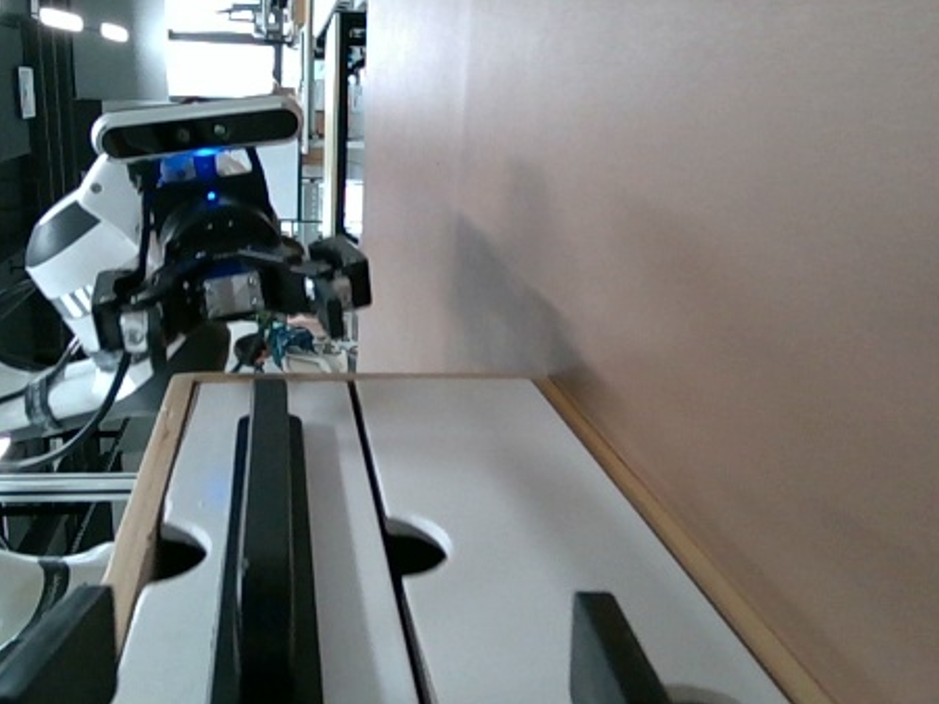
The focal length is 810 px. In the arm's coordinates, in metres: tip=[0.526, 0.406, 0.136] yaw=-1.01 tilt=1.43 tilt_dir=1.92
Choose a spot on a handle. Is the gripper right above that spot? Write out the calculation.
Handle: pixel (252, 584)
Where the gripper would land: (936, 573)
Error right in the picture ≈ -0.063 m
Error up in the picture ≈ -0.009 m
Picture right, in the arm's axes = (cos(yaw), sin(yaw)) = (cos(-1.01), sin(-1.01)) = (0.532, -0.847)
Picture up, in the arm's axes = (-sin(yaw), cos(yaw)) = (0.847, 0.532)
Move = error right · picture right + error up · picture up = -0.063 · (0.532, -0.847) + (-0.009) · (0.847, 0.532) = (-0.041, 0.049) m
Goal = tip + move = (0.526, 0.406) + (-0.041, 0.049) = (0.485, 0.455) m
Length of the move = √((-0.041)² + 0.049²) = 0.064 m
Lined up (within 0.02 m)? 0.064 ≥ 0.02, so no
